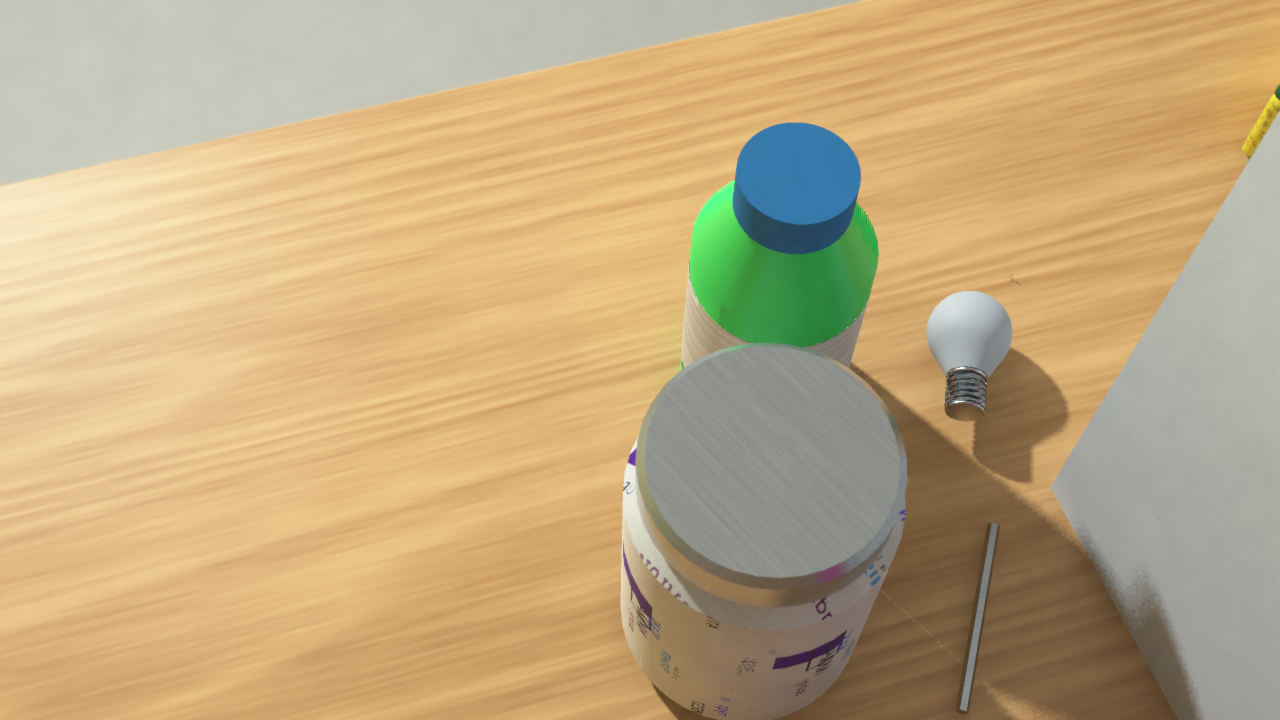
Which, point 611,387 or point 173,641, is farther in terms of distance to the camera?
point 611,387

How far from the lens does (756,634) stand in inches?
13.70

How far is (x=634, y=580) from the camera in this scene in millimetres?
372

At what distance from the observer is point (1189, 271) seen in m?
0.344

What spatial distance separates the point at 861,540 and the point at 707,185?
193 millimetres

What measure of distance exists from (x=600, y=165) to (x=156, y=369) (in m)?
0.152

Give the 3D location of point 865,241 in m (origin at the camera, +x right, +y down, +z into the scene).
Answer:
(0.057, -0.030, 0.392)

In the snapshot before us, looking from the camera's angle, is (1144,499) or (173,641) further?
(173,641)

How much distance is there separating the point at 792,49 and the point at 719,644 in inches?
9.58

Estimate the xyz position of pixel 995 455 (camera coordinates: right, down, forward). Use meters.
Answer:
(0.104, 0.028, 0.456)

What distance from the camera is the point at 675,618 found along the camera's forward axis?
359 mm

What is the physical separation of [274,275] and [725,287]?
0.534ft

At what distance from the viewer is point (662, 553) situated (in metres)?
0.344

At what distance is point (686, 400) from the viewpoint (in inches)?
13.75

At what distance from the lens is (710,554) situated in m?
0.332

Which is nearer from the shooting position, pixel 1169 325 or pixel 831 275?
pixel 1169 325

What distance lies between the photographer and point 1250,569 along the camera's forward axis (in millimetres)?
359
